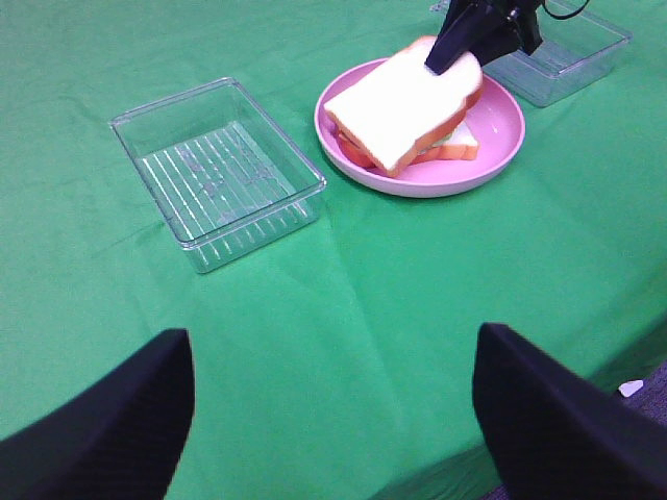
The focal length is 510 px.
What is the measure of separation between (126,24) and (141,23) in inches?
0.77

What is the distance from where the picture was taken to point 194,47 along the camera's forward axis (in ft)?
2.203

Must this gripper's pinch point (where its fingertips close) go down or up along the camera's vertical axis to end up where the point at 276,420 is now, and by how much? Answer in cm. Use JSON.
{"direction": "down", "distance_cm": 10.1}

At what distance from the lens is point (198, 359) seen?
0.385 metres

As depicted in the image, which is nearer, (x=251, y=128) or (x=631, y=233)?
(x=631, y=233)

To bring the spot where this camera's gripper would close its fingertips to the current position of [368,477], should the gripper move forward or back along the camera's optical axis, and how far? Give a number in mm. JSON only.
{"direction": "forward", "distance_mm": 211}

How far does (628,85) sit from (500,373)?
61.9cm

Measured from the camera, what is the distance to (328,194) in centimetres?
49.5

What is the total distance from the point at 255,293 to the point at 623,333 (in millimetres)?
292

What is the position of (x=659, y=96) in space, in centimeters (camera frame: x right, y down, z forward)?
(37.2, -14.9, 58.9)

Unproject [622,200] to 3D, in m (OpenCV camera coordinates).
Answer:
(0.273, -0.025, 0.486)

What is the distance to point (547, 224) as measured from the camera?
468mm

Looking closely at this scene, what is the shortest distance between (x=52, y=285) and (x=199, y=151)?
19.1 cm

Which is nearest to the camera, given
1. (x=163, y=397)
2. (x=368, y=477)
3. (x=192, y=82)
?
(x=163, y=397)

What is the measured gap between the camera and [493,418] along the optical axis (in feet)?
0.359

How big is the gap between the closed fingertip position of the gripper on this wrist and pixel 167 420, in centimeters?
3.8

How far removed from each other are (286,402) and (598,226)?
0.316 metres

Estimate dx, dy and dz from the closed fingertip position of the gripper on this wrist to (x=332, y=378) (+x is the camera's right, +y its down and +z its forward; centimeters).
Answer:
(0.1, 7.8, 25.4)

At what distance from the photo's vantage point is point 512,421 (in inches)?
3.95

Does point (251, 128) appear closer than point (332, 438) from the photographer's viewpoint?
No

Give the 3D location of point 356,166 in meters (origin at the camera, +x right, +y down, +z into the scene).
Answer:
(0.025, -0.061, 0.510)

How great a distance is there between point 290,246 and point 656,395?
3.311 feet

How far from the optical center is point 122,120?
1.648 feet

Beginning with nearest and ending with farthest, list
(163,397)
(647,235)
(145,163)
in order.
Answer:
(163,397) → (647,235) → (145,163)

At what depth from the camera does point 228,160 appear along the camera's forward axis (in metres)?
0.528

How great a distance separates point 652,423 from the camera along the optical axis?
0.078 m

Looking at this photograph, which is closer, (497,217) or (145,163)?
(497,217)
